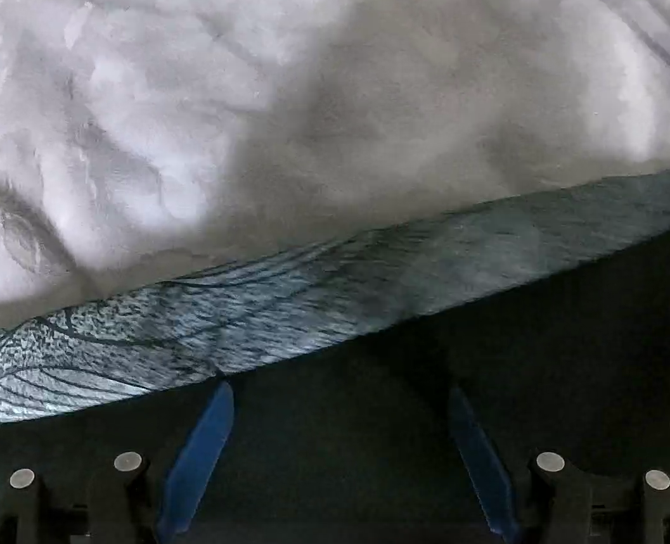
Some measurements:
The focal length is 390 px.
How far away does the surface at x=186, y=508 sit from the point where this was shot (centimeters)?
Roughly 7.7 centimeters.
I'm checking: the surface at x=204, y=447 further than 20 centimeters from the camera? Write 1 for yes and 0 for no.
0
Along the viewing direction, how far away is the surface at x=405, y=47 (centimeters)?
Roughly 15.7 centimeters.
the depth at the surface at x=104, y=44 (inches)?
Roughly 5.3 inches.
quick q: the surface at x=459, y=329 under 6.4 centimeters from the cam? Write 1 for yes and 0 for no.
0
